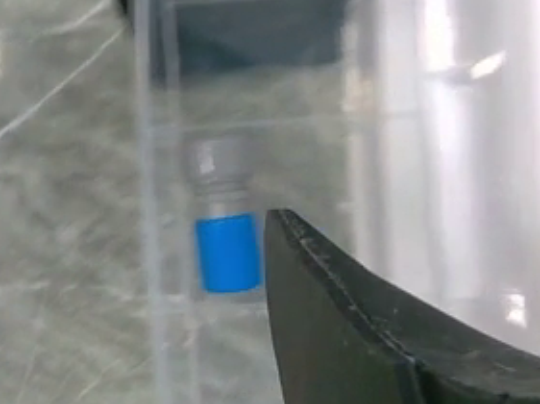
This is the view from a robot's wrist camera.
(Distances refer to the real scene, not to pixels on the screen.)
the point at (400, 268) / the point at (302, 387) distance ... 24.9 cm
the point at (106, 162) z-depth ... 41.6 cm
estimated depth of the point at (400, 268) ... 35.9 cm
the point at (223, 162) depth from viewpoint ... 31.8 cm
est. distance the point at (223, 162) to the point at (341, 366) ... 22.9 cm
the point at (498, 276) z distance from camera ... 26.5 cm
